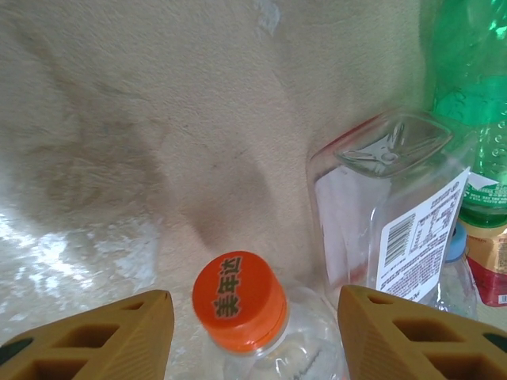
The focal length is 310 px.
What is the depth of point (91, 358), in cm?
5.8
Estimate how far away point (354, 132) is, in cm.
14.1
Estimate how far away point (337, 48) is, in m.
0.117
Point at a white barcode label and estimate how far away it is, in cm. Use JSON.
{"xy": [414, 239], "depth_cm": 13.8}
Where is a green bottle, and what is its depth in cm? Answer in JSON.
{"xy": [460, 17], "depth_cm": 13.1}
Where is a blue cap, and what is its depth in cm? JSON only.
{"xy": [460, 237], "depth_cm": 19.3}
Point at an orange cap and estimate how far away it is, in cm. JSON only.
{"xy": [238, 296], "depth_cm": 10.1}
